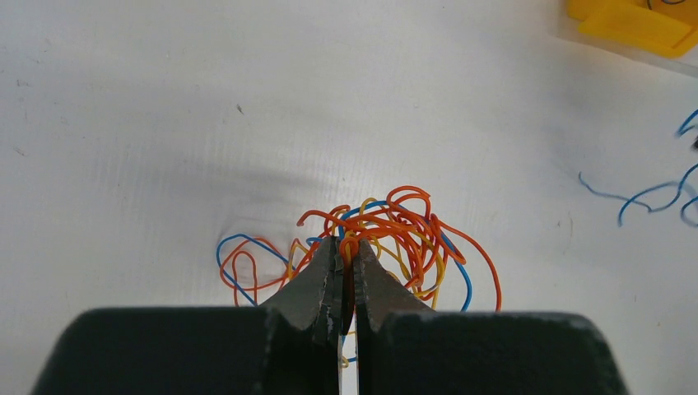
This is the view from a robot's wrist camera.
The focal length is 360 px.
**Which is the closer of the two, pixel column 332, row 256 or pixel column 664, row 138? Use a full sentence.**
From the camera's viewpoint, the closer of pixel column 332, row 256 and pixel column 664, row 138 is pixel column 332, row 256.

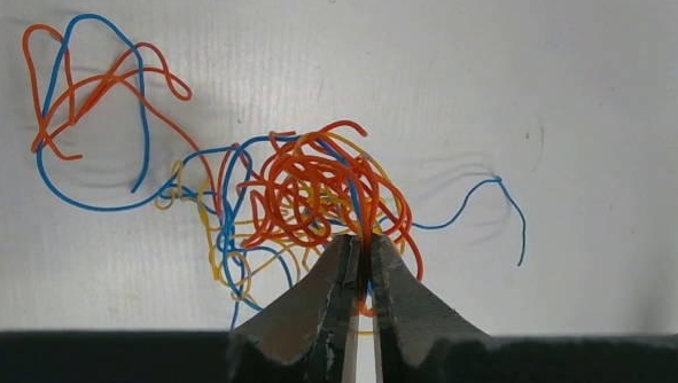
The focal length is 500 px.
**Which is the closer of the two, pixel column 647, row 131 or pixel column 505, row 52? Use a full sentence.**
From the camera's viewpoint, the closer of pixel column 647, row 131 and pixel column 505, row 52 is pixel column 505, row 52.

